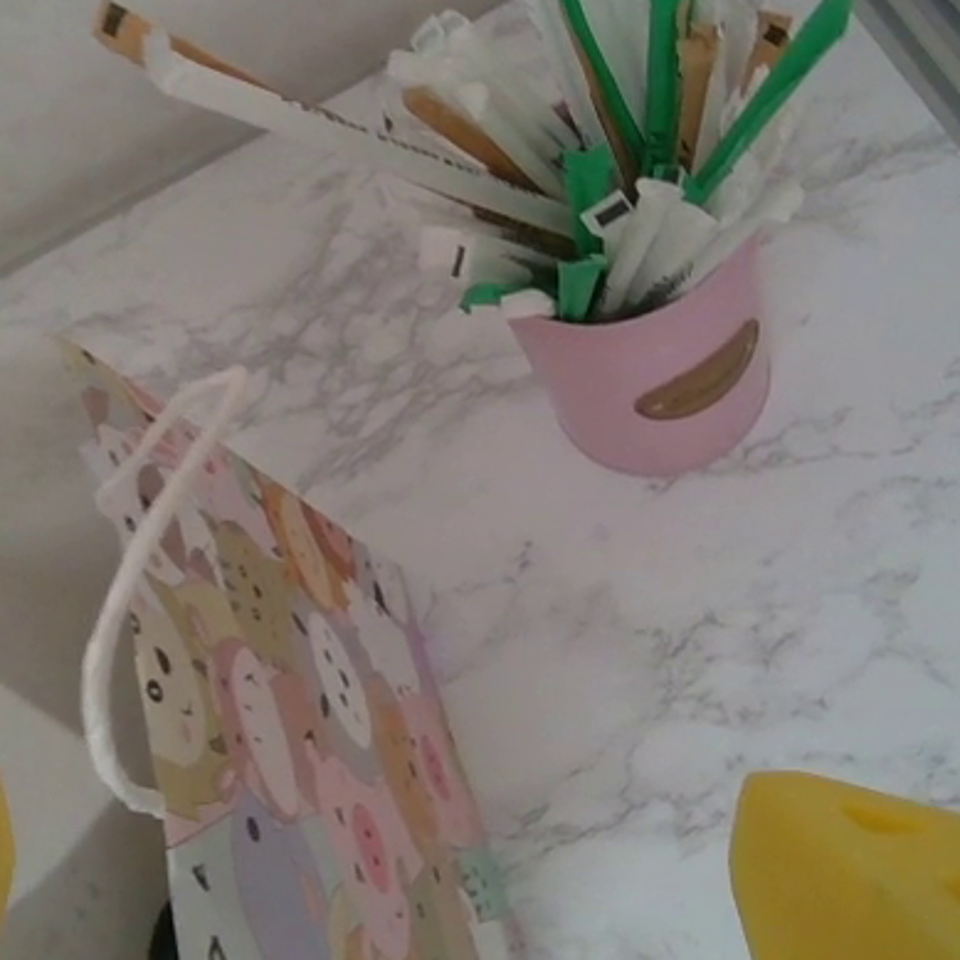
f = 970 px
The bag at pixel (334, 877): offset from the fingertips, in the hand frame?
0.4 inches to the left, 5.9 inches down, 4.8 inches forward
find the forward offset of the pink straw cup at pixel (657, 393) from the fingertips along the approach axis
11.4 inches
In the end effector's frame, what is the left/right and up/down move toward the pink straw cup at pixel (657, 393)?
4.4 inches to the right, 2.8 inches down
